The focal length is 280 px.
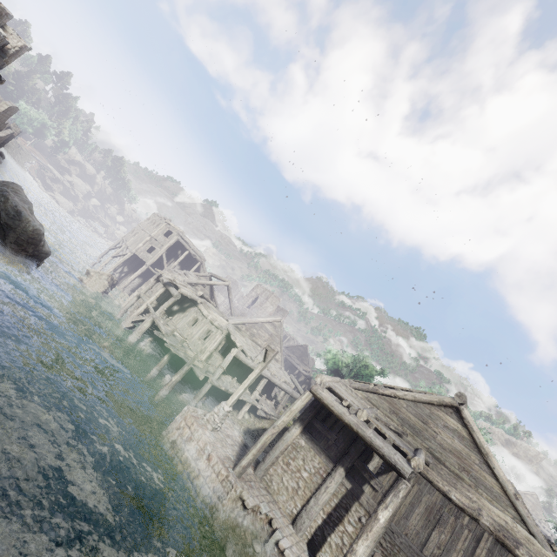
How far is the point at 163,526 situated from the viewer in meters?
8.40

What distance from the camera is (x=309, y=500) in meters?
11.7

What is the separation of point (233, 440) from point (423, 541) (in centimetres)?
871

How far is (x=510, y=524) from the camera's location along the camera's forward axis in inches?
380

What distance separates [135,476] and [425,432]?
1135 cm

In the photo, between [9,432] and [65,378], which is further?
[65,378]

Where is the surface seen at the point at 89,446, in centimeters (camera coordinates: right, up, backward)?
(-617, -546, -908)

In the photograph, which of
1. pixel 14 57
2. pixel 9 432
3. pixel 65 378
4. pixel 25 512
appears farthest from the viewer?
pixel 14 57

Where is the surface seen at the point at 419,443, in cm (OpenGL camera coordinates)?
(597, -697, -1177)

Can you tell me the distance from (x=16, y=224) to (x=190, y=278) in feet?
47.6

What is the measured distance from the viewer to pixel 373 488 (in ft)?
37.4

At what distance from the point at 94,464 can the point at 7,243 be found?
14.8m

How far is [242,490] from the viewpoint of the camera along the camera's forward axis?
1059cm

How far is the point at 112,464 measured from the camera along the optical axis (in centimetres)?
916

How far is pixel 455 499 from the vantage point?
10.4 metres

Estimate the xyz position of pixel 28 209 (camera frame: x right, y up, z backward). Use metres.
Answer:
(-15.82, 4.37, -17.61)

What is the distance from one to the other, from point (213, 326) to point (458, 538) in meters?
16.8

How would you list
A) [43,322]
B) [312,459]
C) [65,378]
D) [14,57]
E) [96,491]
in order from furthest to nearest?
[14,57] > [43,322] > [312,459] > [65,378] > [96,491]

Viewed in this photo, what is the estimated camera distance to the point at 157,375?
18406mm

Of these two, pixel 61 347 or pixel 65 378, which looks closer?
pixel 65 378

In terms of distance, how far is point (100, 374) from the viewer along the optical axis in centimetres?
1361

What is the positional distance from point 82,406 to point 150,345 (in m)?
11.7

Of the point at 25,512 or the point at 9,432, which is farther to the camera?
the point at 9,432
